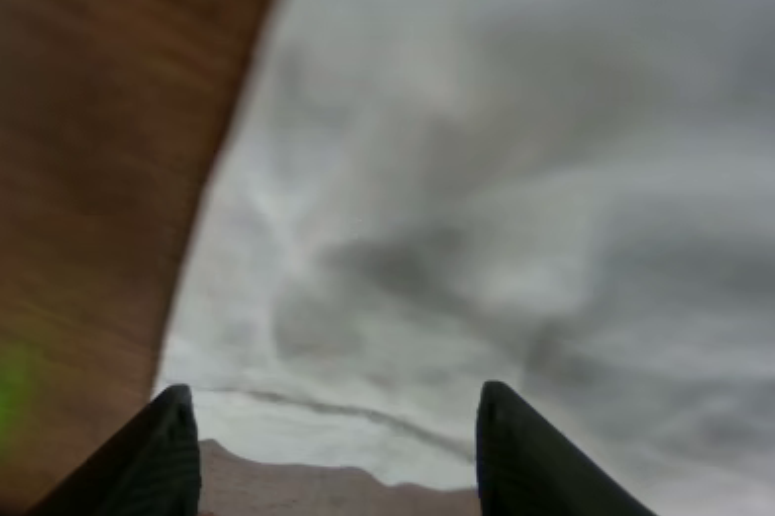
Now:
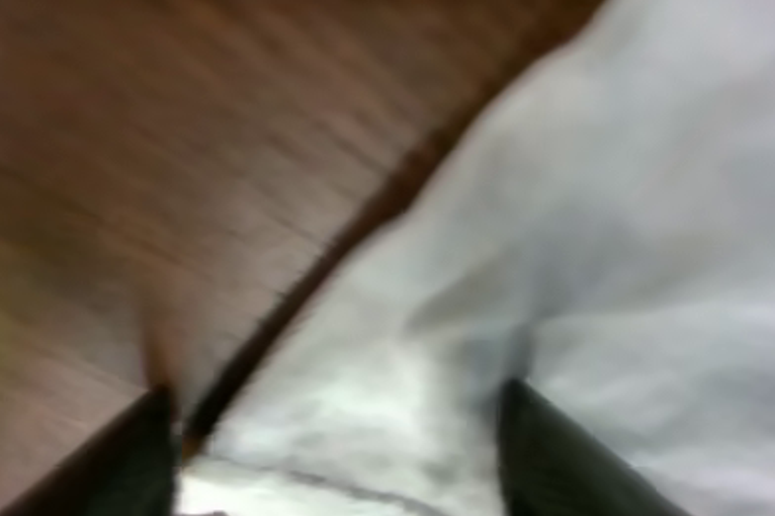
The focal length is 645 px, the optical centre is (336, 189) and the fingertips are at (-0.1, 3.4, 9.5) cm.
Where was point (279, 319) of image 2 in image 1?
[177, 246]
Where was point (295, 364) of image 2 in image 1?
[203, 286]
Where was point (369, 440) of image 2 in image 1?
[308, 354]
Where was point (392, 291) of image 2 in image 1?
[261, 206]
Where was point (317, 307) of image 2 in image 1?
[199, 229]
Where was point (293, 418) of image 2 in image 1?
[231, 340]
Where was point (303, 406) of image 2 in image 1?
[236, 329]
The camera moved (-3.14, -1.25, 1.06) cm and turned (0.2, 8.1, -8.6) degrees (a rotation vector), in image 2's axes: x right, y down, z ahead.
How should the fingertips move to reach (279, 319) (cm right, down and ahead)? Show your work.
Same point in image 1: (177, 246)
Lens distortion: small
Corrected for the turn = (177, 246) rotated by (-0.2, -8.1, 8.6) degrees = (69, 218)
Shift in x = 69 - 279 = -210 px
Pixels from centre = 69 - 336 = -267 px
Depth = (focal length × move right - pixels from centre × move ahead) / shift = (645 × (-3.14) - (-267) × 1.06) / (-210) = (-2025.3 - (-283.02)) / (-210) = -1742.28 / (-210) = 8.3 cm
Right of the camera = (x - centre x) × depth / focal length = (279 - 336) × 8.3 / 645 = -0.7 cm
Down from the camera = (y - centre y) × depth / focal length = (319 - 189) × 8.3 / 645 = 1.7 cm
Offset = (right, down, depth) - fingertips = (-0.7, 1.7, 8.3) - (-0.1, 3.4, 9.5) = (-0.6, -1.7, -1.2) cm
If I closed now, would that point be between the fingertips? no
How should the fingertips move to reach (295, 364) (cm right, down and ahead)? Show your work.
Same point in image 1: (203, 286)
Lens distortion: small
Corrected for the turn = (203, 286) rotated by (-0.2, -8.1, 8.6) degrees = (91, 264)
Shift in x = 91 - 295 = -204 px
Pixels from centre = 91 - 336 = -245 px
Depth = (focal length × move right - pixels from centre × move ahead) / shift = (645 × (-3.14) - (-245) × 1.06) / (-204) = (-2025.3 - (-259.7)) / (-204) = -1765.6 / (-204) = 8.7 cm
Right of the camera = (x - centre x) × depth / focal length = (295 - 336) × 8.7 / 645 = -0.6 cm
Down from the camera = (y - centre y) × depth / focal length = (364 - 189) × 8.7 / 645 = 2.4 cm
Offset = (right, down, depth) - fingertips = (-0.6, 2.4, 8.7) - (-0.1, 3.4, 9.5) = (-0.5, -1.0, -0.8) cm
If I closed now, would that point be between the fingertips? maybe
